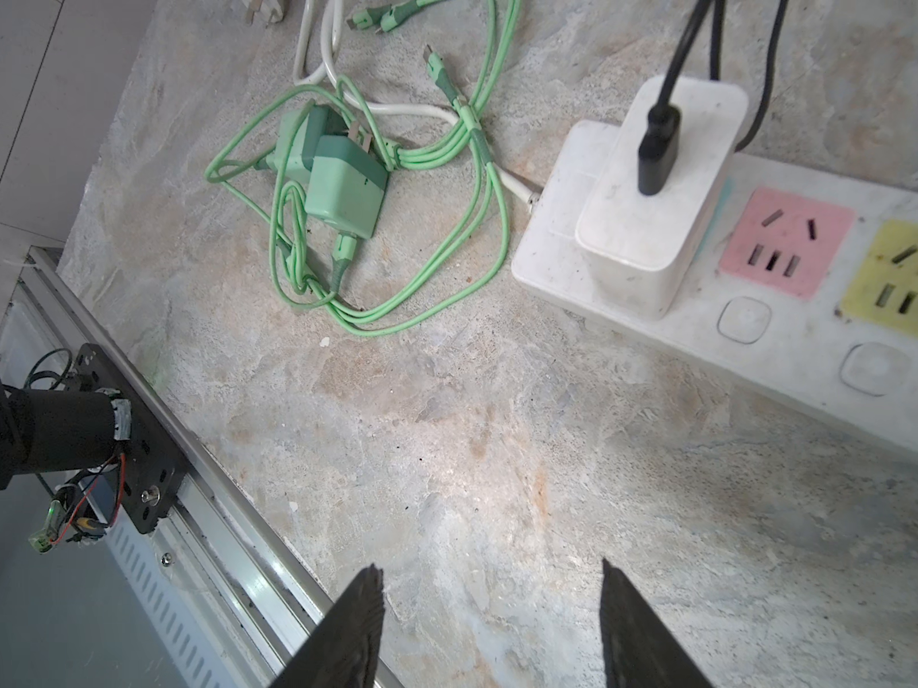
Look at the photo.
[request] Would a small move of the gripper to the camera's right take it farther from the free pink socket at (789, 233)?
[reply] No
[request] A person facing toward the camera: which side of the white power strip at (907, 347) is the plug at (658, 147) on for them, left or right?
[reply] Right
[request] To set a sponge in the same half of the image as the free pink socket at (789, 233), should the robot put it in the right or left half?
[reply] Right
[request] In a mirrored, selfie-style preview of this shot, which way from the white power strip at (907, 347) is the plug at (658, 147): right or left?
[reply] Right
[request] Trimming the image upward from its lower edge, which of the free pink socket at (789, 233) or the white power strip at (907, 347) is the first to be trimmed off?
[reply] The white power strip
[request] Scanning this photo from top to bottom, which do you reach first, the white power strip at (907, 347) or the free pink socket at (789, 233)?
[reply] The free pink socket
